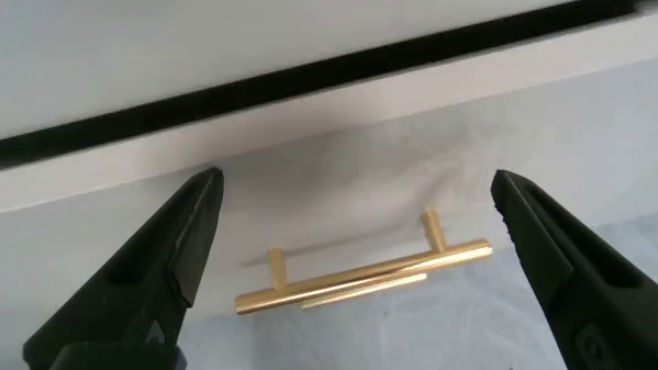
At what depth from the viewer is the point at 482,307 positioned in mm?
594

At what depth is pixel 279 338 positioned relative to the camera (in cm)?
63.4

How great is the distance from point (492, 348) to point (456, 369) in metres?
0.07

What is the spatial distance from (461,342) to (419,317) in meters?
0.08

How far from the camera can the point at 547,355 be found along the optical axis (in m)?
0.56

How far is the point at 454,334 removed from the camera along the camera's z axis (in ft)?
1.92

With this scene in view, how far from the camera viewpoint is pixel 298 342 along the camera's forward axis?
627 millimetres

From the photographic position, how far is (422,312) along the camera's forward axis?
0.61 meters

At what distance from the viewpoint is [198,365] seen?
636 millimetres

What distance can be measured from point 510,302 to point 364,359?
0.859 ft

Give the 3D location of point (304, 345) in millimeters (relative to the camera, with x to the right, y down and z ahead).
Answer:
(-42, 280, 624)

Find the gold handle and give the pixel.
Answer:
(361,281)

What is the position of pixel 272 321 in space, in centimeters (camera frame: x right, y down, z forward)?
(-10.1, 24.6, 64.8)

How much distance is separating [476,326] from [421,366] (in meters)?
0.11

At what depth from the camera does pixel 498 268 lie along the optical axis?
61.2cm
